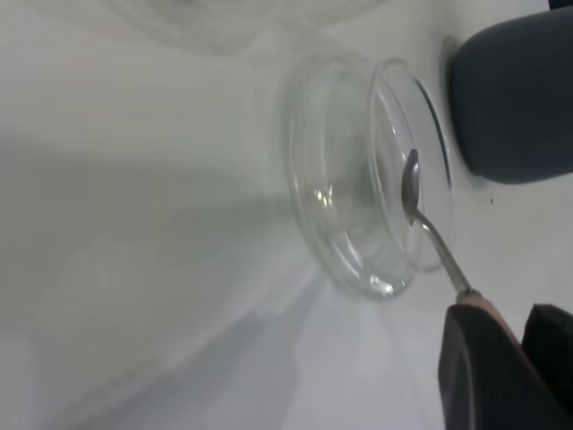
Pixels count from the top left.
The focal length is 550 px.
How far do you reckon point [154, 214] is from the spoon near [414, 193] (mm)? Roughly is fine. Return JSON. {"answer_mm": 153}
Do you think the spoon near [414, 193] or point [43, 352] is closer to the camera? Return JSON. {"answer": "point [43, 352]"}
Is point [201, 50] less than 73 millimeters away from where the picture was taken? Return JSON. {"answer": false}
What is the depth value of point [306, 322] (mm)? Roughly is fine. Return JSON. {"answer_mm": 170}
